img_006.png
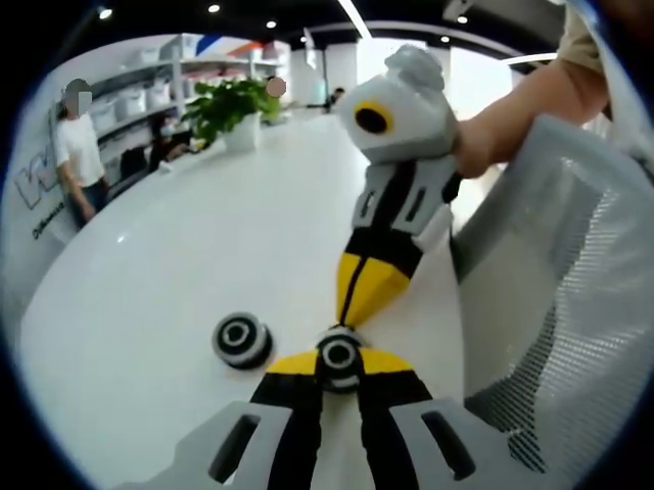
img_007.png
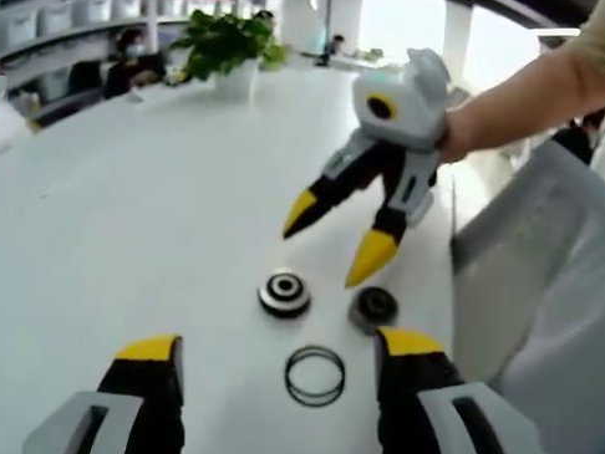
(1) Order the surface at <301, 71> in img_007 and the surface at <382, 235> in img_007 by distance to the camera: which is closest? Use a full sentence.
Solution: Checking the surface at <301, 71> in img_007 against the surface at <382, 235> in img_007, the one with less depth is the surface at <382, 235> in img_007.
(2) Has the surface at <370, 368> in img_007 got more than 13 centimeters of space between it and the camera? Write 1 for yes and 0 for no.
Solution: 1
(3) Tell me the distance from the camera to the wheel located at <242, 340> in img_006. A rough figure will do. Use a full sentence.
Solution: Along the camera's viewing axis, the wheel located at <242, 340> in img_006 is 13 centimeters out.
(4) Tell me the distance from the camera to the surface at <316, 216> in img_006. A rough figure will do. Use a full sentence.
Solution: Measured from the camera, the surface at <316, 216> in img_006 is 28 centimeters away.
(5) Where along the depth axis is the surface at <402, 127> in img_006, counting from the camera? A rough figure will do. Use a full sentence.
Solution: Seen from the camera, the surface at <402, 127> in img_006 lies at a depth of 12 centimeters.
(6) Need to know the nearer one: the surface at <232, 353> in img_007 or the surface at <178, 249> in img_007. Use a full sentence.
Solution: Comparing the surface at <232, 353> in img_007 with the surface at <178, 249> in img_007, the nearer to the camera is the surface at <232, 353> in img_007.
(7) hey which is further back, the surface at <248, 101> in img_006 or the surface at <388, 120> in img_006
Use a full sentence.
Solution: For the surface at <248, 101> in img_006 versus the surface at <388, 120> in img_006, the deeper object is the surface at <248, 101> in img_006.
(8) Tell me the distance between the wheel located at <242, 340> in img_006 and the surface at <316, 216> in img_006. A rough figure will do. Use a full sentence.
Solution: As the crow flies, the wheel located at <242, 340> in img_006 to the surface at <316, 216> in img_006 is 19 centimeters.
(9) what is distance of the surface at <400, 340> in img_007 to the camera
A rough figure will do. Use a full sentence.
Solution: The surface at <400, 340> in img_007 lies at roughly 10 centimeters from the camera.
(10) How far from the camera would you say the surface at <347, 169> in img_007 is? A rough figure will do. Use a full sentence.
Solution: The scene depth at the surface at <347, 169> in img_007 is 24 centimeters.
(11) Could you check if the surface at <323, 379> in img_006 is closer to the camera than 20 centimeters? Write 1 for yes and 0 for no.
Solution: 1
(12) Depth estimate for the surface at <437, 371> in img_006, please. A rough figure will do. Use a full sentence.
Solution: Relative to the camera, the surface at <437, 371> in img_006 sits at a depth of 12 centimeters.
